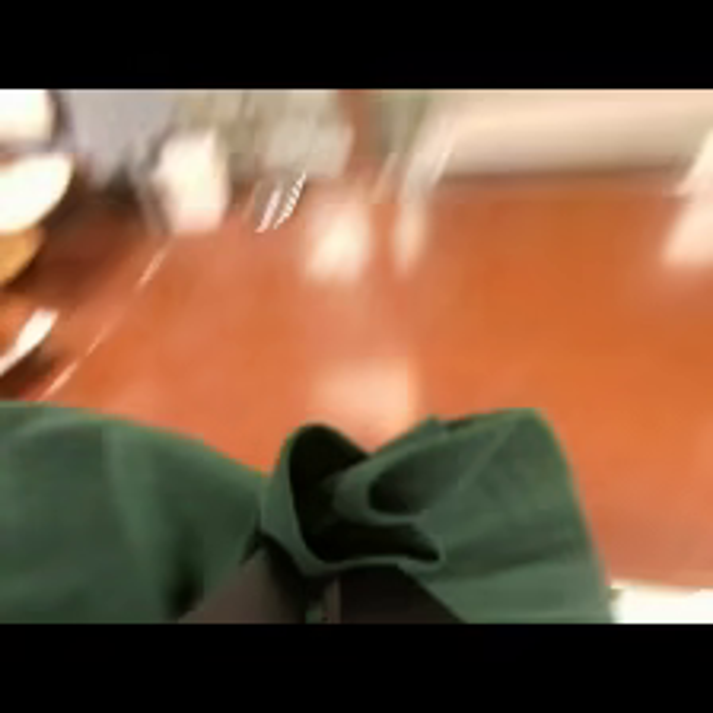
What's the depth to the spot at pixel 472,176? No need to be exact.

49 in

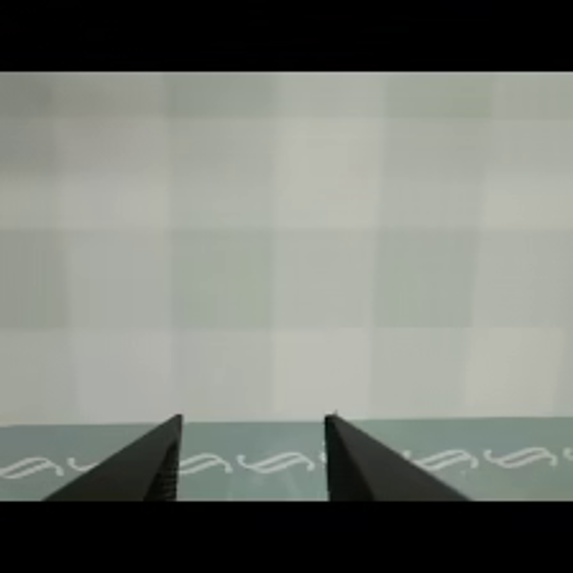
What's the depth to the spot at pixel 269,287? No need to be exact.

10 in

